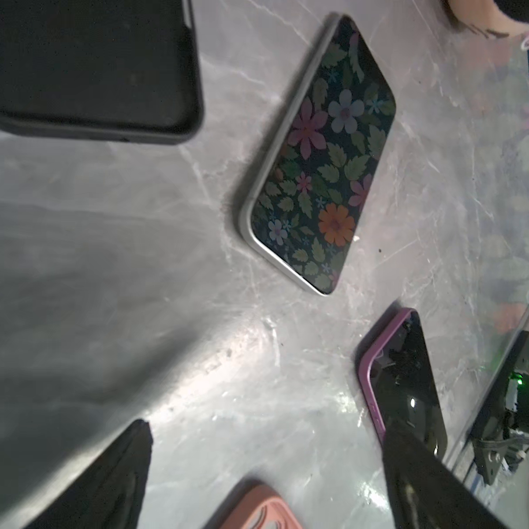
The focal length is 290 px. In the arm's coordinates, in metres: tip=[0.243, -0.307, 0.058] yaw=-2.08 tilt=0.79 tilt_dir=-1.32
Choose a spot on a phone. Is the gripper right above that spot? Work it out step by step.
Phone: at (321, 155)
Spot straight below the gripper: (204, 394)
Error right in the picture ≈ 0.063 m
Error up in the picture ≈ 0.112 m
Picture right, in the arm's axes = (cos(yaw), sin(yaw)) = (cos(-2.08), sin(-2.08)) = (-0.487, -0.873)
Picture up, in the arm's axes = (-sin(yaw), cos(yaw)) = (0.873, -0.487)
Move = error right × picture right + error up × picture up = 0.063 × (-0.487, -0.873) + 0.112 × (0.873, -0.487) = (0.067, -0.110) m
Target = tip + move = (0.243, -0.307) + (0.067, -0.110) = (0.310, -0.417) m
Length of the move = √(0.067² + (-0.110)²) = 0.129 m
Lined up (within 0.02 m)? 0.129 ≥ 0.02, so no
